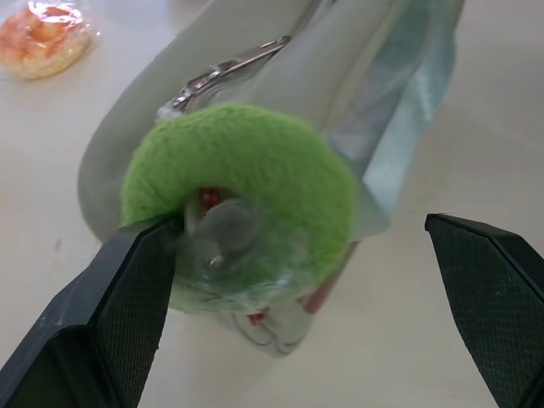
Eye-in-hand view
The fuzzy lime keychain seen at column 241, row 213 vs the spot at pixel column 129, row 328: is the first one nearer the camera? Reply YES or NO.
NO
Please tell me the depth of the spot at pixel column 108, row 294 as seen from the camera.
6.3 centimetres
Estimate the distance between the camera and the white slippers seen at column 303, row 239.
I'd need a view that shows the white slippers, and this one doesn't.
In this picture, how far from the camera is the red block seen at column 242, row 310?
I can't tell, because I don't see any red block.
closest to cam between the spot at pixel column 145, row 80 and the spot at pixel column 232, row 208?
the spot at pixel column 232, row 208
